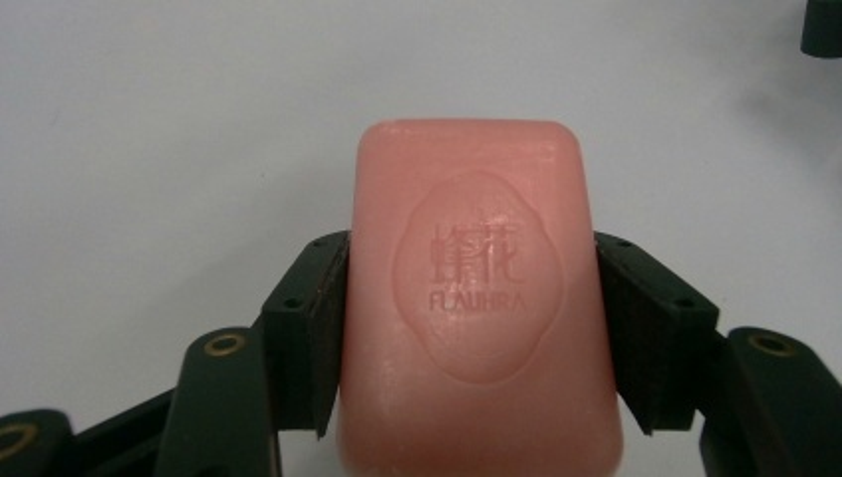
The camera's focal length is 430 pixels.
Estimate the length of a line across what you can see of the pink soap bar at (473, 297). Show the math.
Real size ~ 4.5 cm
Edge pixels: (347, 296), (599, 298)
Size in the image = sqrt((599 - 347)**2 + (298 - 296)**2) = 252 px
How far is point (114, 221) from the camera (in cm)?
14.4
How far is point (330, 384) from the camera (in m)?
0.073
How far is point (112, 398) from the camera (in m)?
0.123
